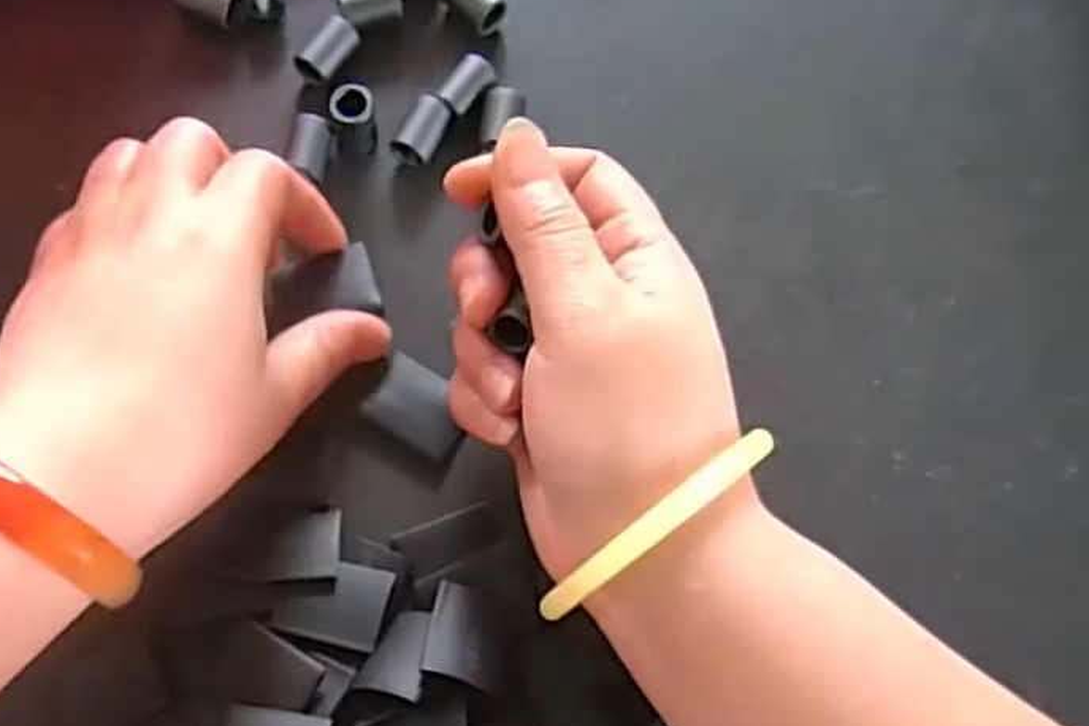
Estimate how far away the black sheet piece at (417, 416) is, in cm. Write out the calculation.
Edges: (376, 384), (462, 437)
Real size ≈ 3.1 cm
Size in pixels = √((462 - 376)² + (437 - 384)²) = 101 px
Focal length ≈ 1040 px
Distance from the camera = focal length × real size / size in pixels = 1040 × 3.1 / 101 = 31.9 cm
